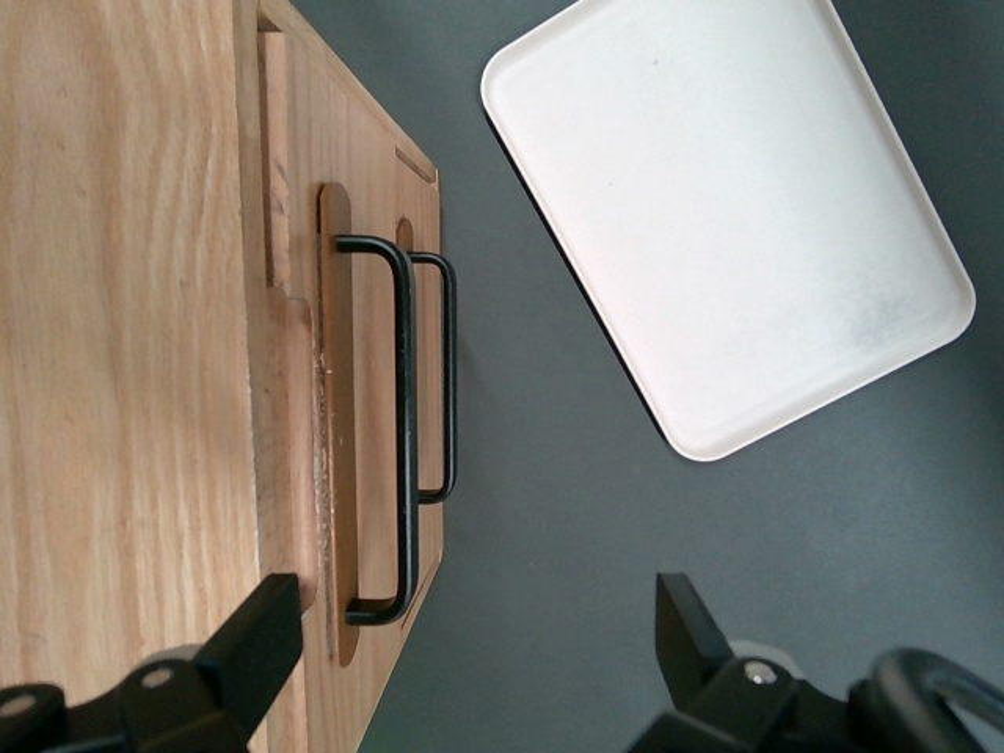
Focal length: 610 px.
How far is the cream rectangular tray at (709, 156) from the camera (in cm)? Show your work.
True span ≈ 27.1 cm
Edges: (573, 268), (884, 110)
Apparent span = √((884 - 573)² + (268 - 110)²) = 349 px
Depth = focal length · true span / apparent span = 610 · 27.1 / 349 = 47.4 cm
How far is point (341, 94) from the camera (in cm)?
26.1
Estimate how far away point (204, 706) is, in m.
0.089
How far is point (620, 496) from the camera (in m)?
0.532
